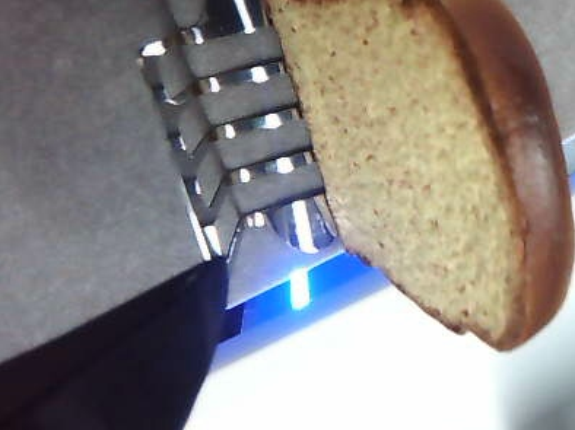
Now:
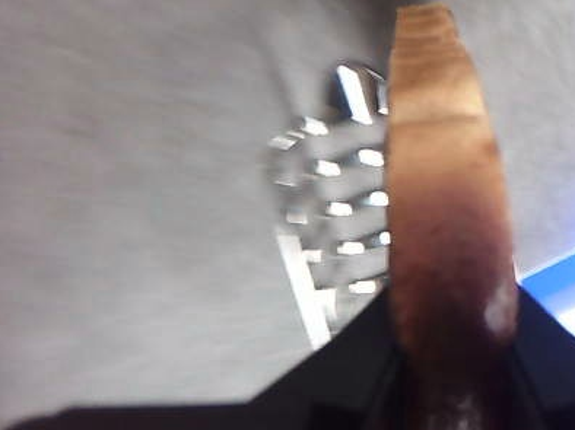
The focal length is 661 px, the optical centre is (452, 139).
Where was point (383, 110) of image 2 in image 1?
[279, 19]
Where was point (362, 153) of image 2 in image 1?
[254, 68]
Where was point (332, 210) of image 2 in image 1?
[214, 132]
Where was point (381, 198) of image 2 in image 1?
[274, 120]
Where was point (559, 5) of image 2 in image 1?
out of view
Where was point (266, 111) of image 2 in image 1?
[139, 12]
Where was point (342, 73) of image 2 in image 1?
out of view
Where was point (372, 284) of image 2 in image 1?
[264, 217]
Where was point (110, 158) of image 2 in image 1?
out of view
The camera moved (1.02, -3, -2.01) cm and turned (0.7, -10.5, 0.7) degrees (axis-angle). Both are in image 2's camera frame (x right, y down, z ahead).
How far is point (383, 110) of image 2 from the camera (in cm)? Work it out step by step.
In image 1: (279, 19)
Lens distortion: small
Corrected for the turn = (279, 19) rotated by (-0.7, 10.5, -0.7) degrees = (403, 32)
Shift in y = 32 - 110 = -78 px
Pixels from centre = 32 - 139 = -107 px
Depth = (focal length * move down - pixels from centre * move ahead) / shift = (661 * (-3) - (-107) * (-2.01)) / (-78) = (-1983 - 215.07) / (-78) = -2198.07 / (-78) = 28.2 cm
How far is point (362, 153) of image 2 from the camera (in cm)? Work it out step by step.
In image 1: (254, 68)
Lens distortion: small
Corrected for the turn = (254, 68) rotated by (-0.7, 10.5, -0.7) degrees = (380, 80)
Shift in y = 80 - 153 = -73 px
Pixels from centre = 80 - 139 = -59 px
Depth = (focal length * move down - pixels from centre * move ahead) / shift = (661 * (-3) - (-59) * (-2.01)) / (-73) = (-1983 - 118.59) / (-73) = -2101.59 / (-73) = 28.8 cm
